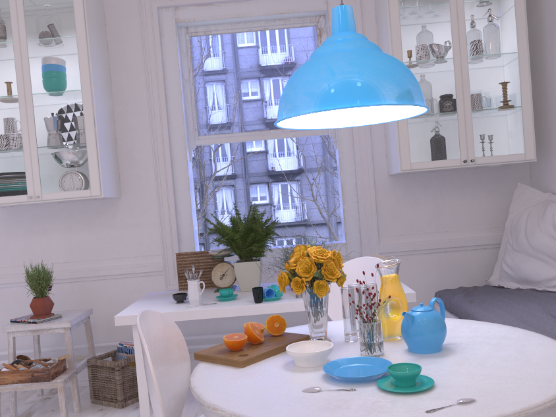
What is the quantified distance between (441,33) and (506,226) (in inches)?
50.4

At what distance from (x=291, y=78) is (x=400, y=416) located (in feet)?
4.02

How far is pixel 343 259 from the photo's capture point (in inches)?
155

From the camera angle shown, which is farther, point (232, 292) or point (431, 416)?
point (232, 292)

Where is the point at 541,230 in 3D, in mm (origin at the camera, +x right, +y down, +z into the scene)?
(1556, 128, 3444)

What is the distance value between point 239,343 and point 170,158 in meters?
2.28

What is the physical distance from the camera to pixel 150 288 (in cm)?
394

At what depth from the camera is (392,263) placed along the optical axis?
2.02 metres

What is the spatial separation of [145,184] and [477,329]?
254 centimetres

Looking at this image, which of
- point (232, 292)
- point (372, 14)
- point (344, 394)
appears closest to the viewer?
point (344, 394)

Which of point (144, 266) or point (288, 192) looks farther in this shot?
point (288, 192)

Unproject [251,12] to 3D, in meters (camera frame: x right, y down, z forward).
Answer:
(-0.18, -1.31, 3.93)

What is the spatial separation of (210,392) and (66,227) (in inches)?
106

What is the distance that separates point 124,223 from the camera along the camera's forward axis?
3.93 meters

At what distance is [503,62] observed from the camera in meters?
3.49

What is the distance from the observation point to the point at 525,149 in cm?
350

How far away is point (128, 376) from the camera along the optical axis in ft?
11.3

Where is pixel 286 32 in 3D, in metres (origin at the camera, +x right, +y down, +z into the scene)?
(0.06, -1.21, 4.05)

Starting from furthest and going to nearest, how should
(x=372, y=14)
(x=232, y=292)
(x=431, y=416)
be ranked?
(x=372, y=14)
(x=232, y=292)
(x=431, y=416)

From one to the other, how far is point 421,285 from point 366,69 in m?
2.32

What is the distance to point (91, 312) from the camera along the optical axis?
146 inches

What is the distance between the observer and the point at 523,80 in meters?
3.49

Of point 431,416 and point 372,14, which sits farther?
point 372,14
